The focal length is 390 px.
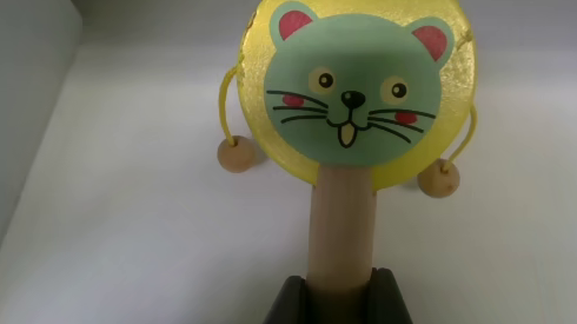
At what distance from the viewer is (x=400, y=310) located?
7.7 cm

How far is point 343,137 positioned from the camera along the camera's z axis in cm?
8.7

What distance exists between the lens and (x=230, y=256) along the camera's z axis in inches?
5.06

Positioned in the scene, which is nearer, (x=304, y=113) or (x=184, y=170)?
(x=304, y=113)

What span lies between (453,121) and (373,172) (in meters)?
0.021

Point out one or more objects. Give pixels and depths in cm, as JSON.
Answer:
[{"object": "wooden rattle drum", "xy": [352, 80], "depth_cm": 8.4}]

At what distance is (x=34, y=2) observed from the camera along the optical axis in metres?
0.154

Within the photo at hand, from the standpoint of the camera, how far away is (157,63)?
169 mm

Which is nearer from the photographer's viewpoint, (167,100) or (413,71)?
(413,71)

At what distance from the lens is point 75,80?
0.547 feet

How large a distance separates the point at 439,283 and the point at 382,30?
8.3 centimetres

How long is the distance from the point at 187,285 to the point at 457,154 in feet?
0.347

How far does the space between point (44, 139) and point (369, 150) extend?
131 millimetres

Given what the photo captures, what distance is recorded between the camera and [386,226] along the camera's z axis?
0.131m

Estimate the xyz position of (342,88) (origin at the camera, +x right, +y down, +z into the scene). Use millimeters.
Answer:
(12, -16, 85)

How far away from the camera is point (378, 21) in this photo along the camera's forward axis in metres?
0.083

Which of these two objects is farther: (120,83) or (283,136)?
(120,83)

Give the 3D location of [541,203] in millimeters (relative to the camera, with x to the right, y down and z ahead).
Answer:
(90, 15, 132)
